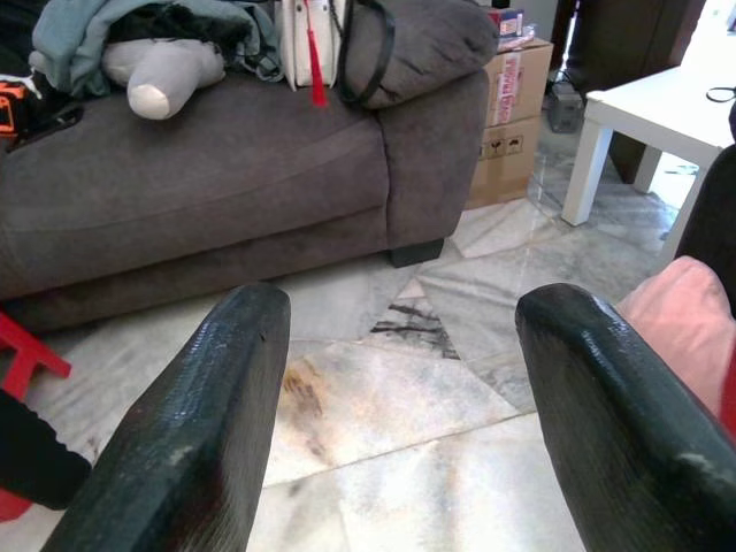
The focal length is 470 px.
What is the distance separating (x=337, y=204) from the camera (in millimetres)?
894

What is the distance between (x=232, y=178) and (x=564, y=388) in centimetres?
80.1

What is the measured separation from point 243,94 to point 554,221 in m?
0.802

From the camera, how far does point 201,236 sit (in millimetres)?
856

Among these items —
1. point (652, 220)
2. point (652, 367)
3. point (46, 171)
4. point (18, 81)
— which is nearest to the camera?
point (652, 367)

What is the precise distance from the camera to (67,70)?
878 mm

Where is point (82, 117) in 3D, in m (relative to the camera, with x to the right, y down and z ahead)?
(-0.529, -0.286, 0.857)

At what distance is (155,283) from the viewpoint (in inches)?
36.47

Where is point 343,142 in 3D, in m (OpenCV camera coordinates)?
(-0.049, -0.234, 0.834)

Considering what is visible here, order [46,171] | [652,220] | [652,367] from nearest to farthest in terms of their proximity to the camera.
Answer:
[652,367], [46,171], [652,220]

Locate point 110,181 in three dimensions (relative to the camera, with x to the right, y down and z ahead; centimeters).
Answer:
(-43.5, -15.5, 78.2)

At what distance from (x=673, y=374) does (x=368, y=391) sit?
841 mm

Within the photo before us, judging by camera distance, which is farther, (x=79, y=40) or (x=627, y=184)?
(x=627, y=184)

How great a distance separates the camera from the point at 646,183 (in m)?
1.249

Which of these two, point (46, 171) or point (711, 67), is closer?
point (46, 171)

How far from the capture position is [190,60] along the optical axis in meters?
0.794

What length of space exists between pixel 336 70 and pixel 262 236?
0.344 m

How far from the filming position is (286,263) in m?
0.985

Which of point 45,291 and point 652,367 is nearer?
point 652,367

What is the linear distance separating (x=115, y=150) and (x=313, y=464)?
62.8 centimetres

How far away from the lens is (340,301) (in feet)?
3.423

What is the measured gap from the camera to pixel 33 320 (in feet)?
2.989

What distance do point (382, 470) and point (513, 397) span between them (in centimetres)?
27.0
